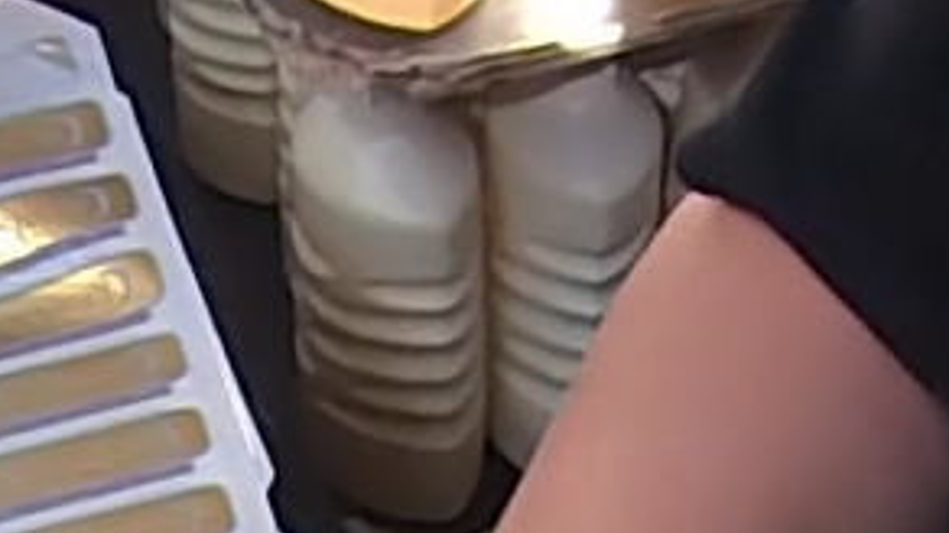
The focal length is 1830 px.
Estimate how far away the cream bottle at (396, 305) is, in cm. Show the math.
Endpoints: (377, 90), (394, 524)
Actual size ~ 17.7 cm
Size in pixels = sqrt((394 - 377)**2 + (524 - 90)**2) = 434 px
Distance = focal length * actual size / size in pixels = 1830 * 17.7 / 434 = 74.6 cm
